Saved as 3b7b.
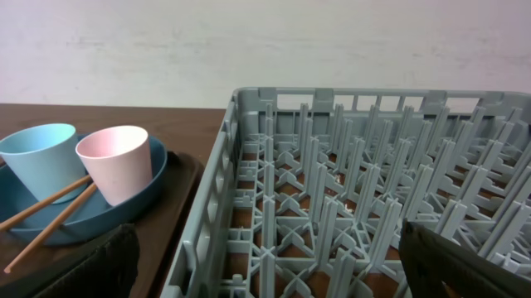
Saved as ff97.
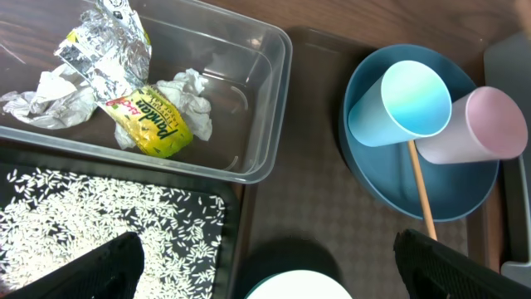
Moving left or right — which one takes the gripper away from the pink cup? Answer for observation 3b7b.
right
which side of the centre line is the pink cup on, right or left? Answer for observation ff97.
right
